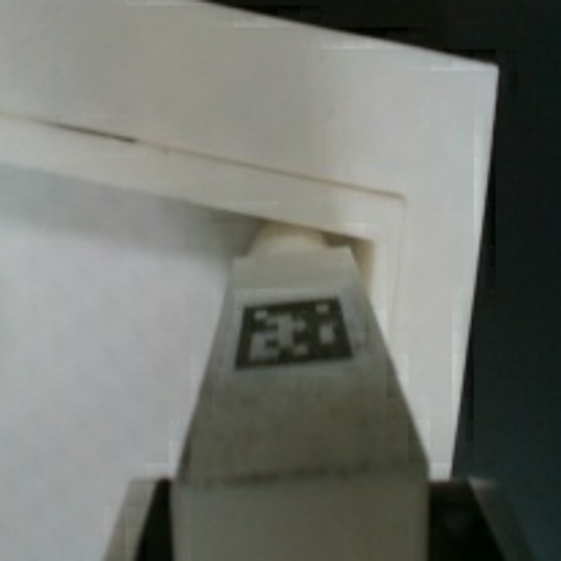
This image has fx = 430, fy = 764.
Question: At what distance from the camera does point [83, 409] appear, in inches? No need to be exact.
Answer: 6 in.

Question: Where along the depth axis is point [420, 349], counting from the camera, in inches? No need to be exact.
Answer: 5 in.

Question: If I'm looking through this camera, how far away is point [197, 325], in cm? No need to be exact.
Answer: 14 cm.

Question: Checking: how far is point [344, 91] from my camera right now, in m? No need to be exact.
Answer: 0.11 m.

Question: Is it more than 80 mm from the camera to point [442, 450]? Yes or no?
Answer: Yes.

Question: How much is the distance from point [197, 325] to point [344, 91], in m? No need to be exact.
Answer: 0.06 m.

